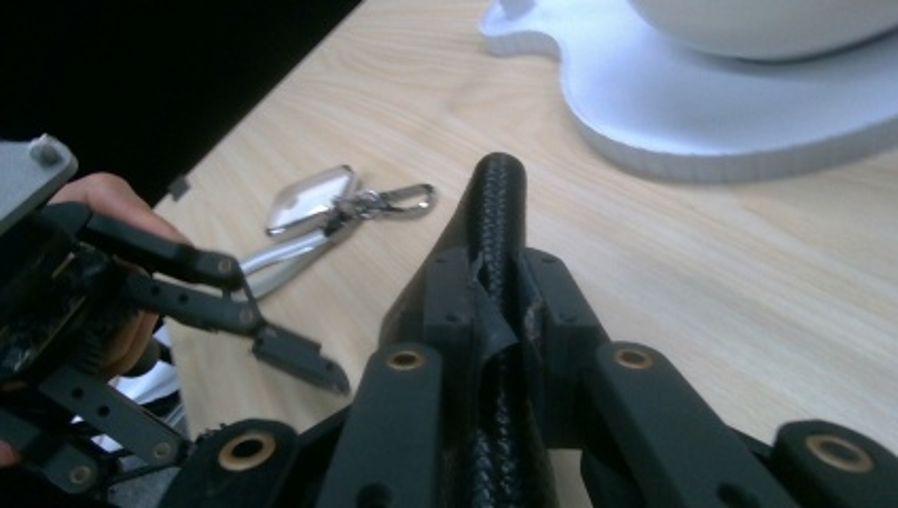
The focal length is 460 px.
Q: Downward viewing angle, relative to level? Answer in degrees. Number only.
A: 44
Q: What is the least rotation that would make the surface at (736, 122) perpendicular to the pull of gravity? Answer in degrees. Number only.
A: 2
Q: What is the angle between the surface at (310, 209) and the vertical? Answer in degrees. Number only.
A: 81
